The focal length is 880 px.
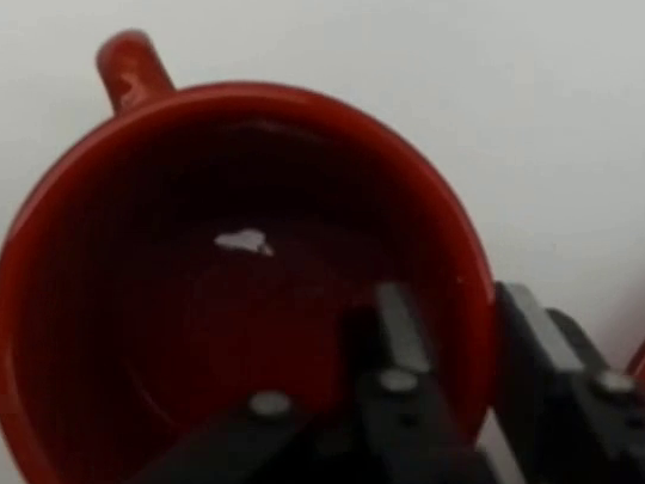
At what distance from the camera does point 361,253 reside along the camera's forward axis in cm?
23.3

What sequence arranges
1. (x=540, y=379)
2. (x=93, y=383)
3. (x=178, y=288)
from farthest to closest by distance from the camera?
(x=178, y=288) → (x=93, y=383) → (x=540, y=379)

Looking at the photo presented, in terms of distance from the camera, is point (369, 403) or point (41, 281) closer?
point (369, 403)

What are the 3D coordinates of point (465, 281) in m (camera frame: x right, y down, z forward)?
(0.025, 0.007, 0.154)

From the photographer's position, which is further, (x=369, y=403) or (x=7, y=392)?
(x=7, y=392)

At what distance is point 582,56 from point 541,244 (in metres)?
0.052

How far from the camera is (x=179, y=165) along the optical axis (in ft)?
0.632

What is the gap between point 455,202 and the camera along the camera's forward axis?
0.155m

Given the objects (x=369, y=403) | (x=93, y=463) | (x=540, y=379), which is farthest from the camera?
(x=93, y=463)

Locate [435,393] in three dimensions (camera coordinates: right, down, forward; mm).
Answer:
(16, 22, 128)

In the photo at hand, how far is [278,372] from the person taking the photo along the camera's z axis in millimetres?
233

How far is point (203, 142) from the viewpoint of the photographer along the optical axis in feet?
0.588

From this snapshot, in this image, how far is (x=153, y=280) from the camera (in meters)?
0.233

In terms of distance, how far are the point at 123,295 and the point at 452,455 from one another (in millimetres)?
143

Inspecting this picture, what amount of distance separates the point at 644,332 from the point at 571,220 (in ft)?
0.117

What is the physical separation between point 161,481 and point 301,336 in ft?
0.429

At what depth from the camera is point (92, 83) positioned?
0.238 m

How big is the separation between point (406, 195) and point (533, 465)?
5.2 cm

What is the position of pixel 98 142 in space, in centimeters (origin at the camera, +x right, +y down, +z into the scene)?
(-4.1, -1.8, 15.8)

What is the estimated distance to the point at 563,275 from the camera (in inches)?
9.35

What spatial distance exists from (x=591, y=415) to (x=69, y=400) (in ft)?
0.352

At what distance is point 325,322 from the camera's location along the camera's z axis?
233 mm

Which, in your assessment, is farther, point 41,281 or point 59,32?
point 59,32
